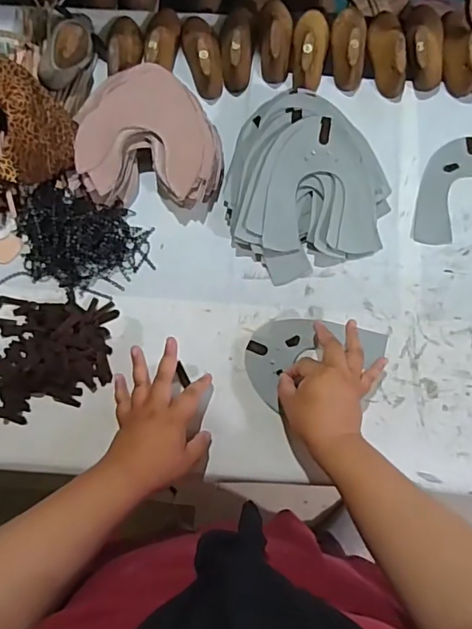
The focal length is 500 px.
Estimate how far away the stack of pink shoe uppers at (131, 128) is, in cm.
69.2
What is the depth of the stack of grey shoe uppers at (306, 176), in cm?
67.2
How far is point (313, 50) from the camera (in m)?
0.710
